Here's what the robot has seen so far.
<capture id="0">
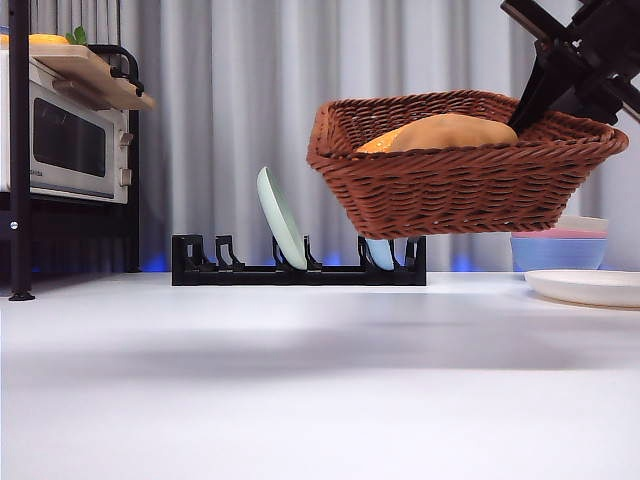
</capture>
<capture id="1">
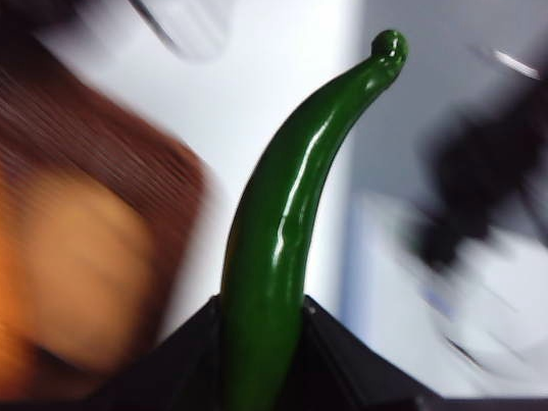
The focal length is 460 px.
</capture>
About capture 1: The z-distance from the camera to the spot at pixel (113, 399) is 3.0 inches.
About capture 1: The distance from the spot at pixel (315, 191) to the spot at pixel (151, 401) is 2.4 inches.
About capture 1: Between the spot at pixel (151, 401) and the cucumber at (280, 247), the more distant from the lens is the cucumber at (280, 247).
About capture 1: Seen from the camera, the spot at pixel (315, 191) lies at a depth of 4.5 inches.
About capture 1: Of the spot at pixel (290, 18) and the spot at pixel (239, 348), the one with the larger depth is the spot at pixel (290, 18).
